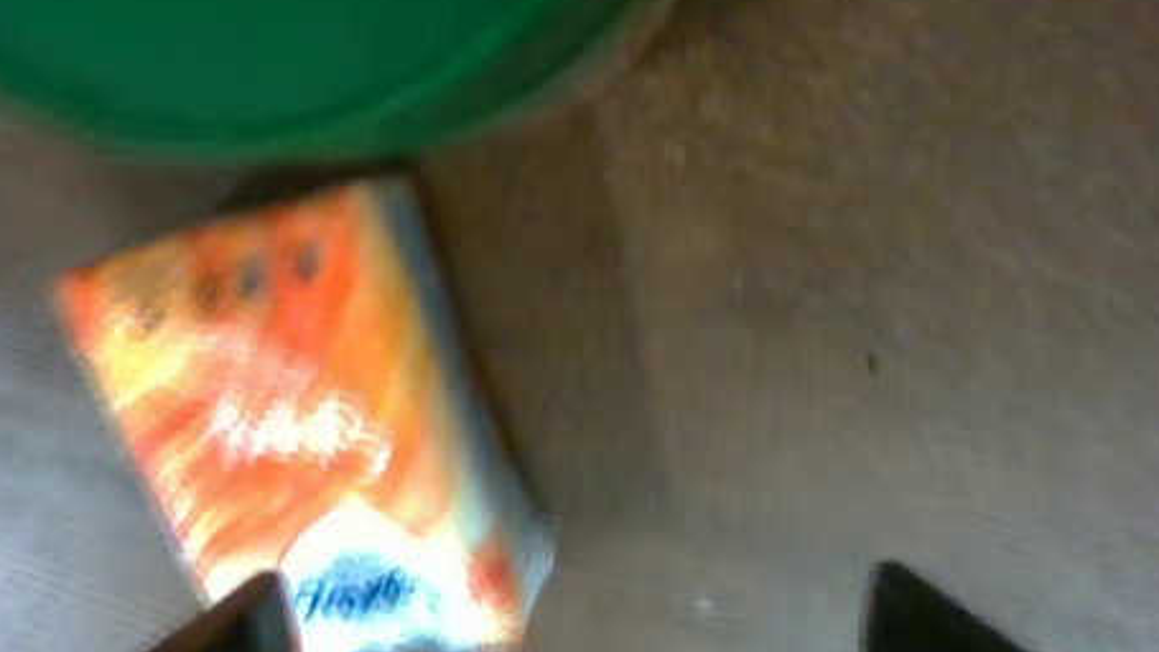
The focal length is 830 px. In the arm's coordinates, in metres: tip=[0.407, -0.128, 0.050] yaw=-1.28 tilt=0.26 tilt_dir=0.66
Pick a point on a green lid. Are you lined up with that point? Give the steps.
Green lid: pixel (230, 8)
Spot straight below the gripper: (607, 449)
Error right in the image ~ -0.060 m
Error up in the image ~ 0.073 m
Image right, in the arm's axes = (cos(yaw), sin(yaw)) = (cos(-1.28), sin(-1.28)) = (0.287, -0.958)
Image up, in the arm's axes = (-sin(yaw), cos(yaw)) = (0.958, 0.287)
Move = error right * image right + error up * image up = -0.060 * (0.287, -0.958) + 0.073 * (0.958, 0.287) = (0.053, 0.078) m
New position = tip + move = (0.407, -0.128) + (0.053, 0.078) = (0.460, -0.050) m
Length of the move = sqrt(0.053**2 + 0.078**2) = 0.094 m
Lined up (within 0.02 m)? 0.094 >= 0.02, so no
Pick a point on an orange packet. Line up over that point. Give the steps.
Orange packet: pixel (263, 329)
Spot straight below the gripper: (607, 449)
Error right in the image ~ -0.047 m
Error up in the image ~ 0.028 m
Image right, in the arm's axes = (cos(yaw), sin(yaw)) = (cos(-1.28), sin(-1.28)) = (0.287, -0.958)
Image up, in the arm's axes = (-sin(yaw), cos(yaw)) = (0.958, 0.287)
Move = error right * image right + error up * image up = -0.047 * (0.287, -0.958) + 0.028 * (0.958, 0.287) = (0.013, 0.053) m
New position = tip + move = (0.407, -0.128) + (0.013, 0.053) = (0.420, -0.075) m
Length of the move = sqrt(0.013**2 + 0.053**2) = 0.055 m
Lined up already (within 0.02 m)? 0.055 >= 0.02, so no
